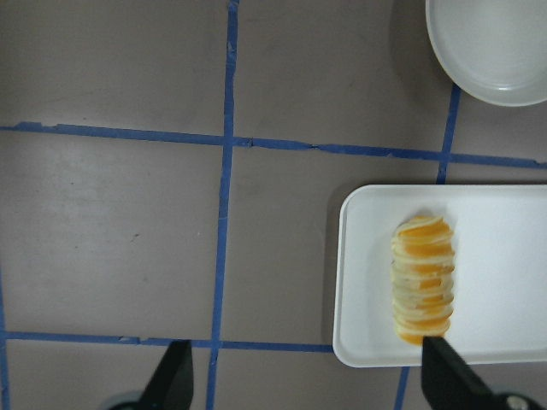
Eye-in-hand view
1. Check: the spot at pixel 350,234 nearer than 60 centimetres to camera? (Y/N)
Y
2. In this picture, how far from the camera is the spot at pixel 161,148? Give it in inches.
16.3
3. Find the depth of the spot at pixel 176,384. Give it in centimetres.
12.5
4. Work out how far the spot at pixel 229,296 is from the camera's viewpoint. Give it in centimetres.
45.7
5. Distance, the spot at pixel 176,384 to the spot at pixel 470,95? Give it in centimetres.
41.5
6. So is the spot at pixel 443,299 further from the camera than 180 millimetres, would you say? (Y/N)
Y
